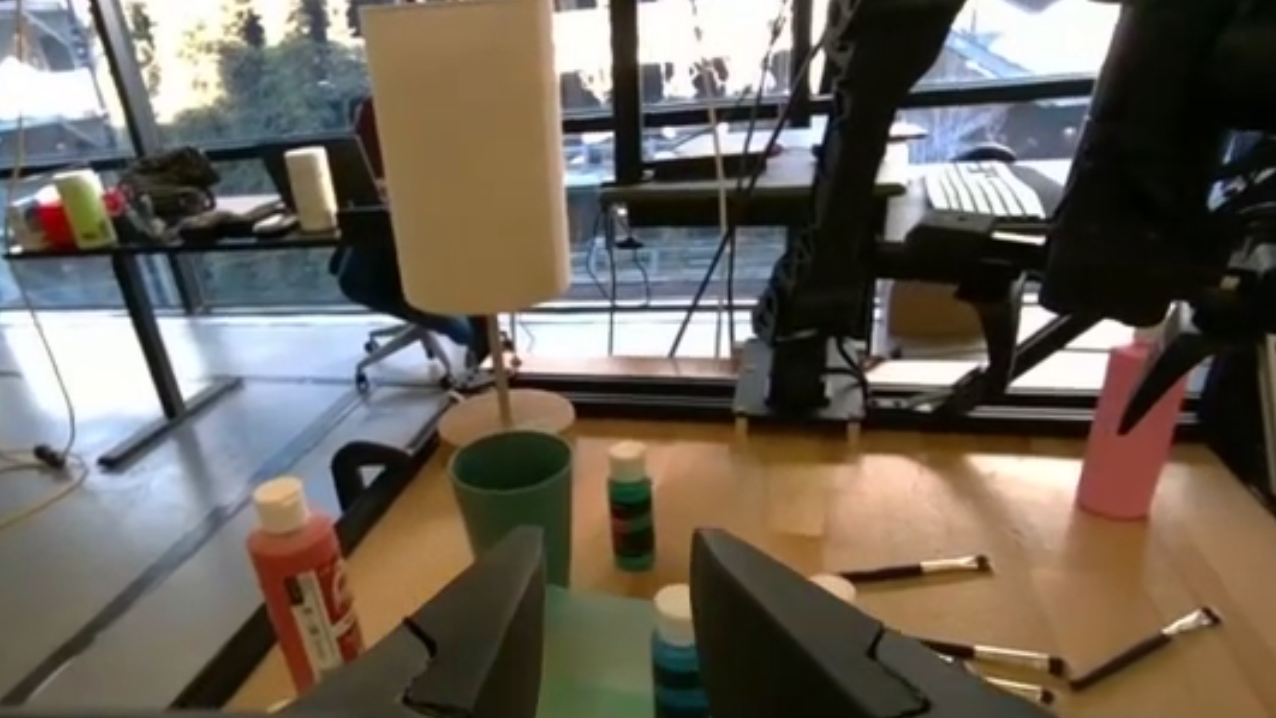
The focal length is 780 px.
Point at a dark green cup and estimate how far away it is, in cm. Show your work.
Position in the image: (513, 469)
Edges: (460, 507), (570, 507)
Size in pixels = 570 - 460 = 110 px
Physical size ≈ 7.3 cm
Depth = focal length · physical size / size in pixels = 780 · 7.3 / 110 = 51.8 cm
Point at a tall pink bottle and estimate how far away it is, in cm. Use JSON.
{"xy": [1121, 467], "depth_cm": 58.8}
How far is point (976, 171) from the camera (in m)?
1.35
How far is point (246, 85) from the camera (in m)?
3.55
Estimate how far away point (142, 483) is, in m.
2.65
